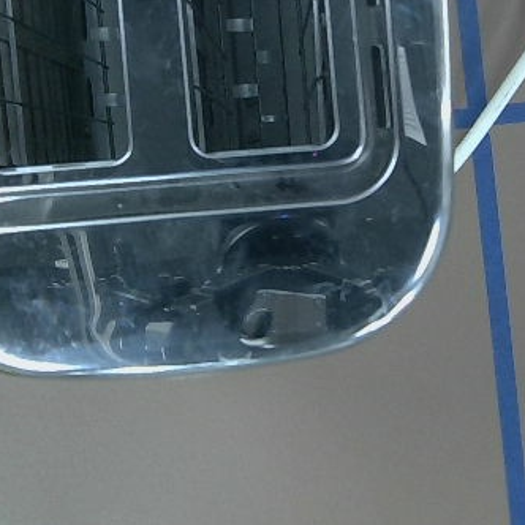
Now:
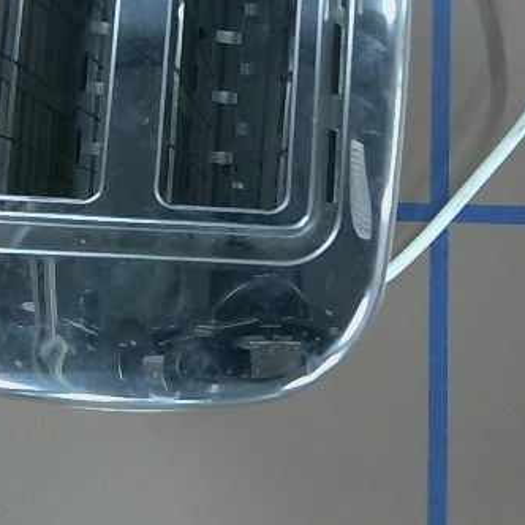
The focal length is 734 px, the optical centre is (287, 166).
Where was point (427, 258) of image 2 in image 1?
[471, 166]
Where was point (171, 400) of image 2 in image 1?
[242, 361]
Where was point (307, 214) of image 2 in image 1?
[361, 144]
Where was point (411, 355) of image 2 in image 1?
[465, 266]
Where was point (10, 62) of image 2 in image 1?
[4, 19]
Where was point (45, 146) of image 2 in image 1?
[57, 105]
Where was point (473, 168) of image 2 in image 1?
[508, 64]
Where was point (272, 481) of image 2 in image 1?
[340, 410]
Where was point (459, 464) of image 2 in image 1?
out of view
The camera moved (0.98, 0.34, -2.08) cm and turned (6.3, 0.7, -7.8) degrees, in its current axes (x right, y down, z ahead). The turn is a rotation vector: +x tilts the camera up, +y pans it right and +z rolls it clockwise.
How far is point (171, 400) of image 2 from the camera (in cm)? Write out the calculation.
Match in image 1: (242, 361)
Lens distortion: small
With the camera's turn undone = (242, 361) rotated by (-6.3, -0.7, 7.8) degrees = (199, 441)
Parallax in y = 441 - 400 = 41 px
Pixels from centre = 441 - 166 = 275 px
Depth = (focal length * move down - pixels from centre * move ahead) / parallax = (734 * 0.34 - 275 * (-2.08)) / 41 = (249.56 - (-572)) / 41 = 821.56 / 41 = 20.0 cm
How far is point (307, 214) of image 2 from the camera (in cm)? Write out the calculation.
Match in image 1: (361, 144)
Lens distortion: small
With the camera's turn undone = (361, 144) rotated by (-6.3, -0.7, 7.8) degrees = (349, 234)
Parallax in x = 349 - 307 = 42 px
Pixels from centre = 349 - 287 = 62 px
Depth = (focal length * move right - pixels from centre * move ahead) / parallax = (734 * 0.98 - 62 * (-2.08)) / 42 = (719.32 - (-128.96)) / 42 = 848.28 / 42 = 20.2 cm
